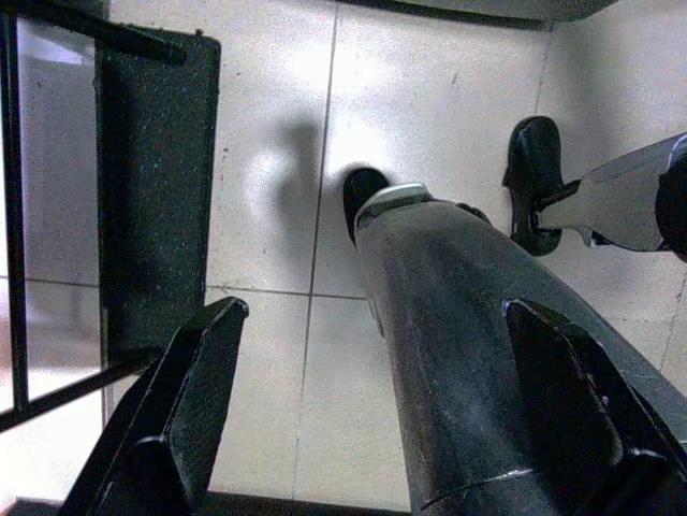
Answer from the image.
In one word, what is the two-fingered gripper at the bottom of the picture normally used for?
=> Grasping
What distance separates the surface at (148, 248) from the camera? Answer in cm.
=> Depth: 57.7cm.
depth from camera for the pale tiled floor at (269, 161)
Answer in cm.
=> Its depth is about 57.8cm.
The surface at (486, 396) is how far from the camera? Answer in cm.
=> The surface at (486, 396) sits about 10.7cm away.
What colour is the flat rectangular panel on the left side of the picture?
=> Black
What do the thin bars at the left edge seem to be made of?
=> They seem to be made of painted metal.
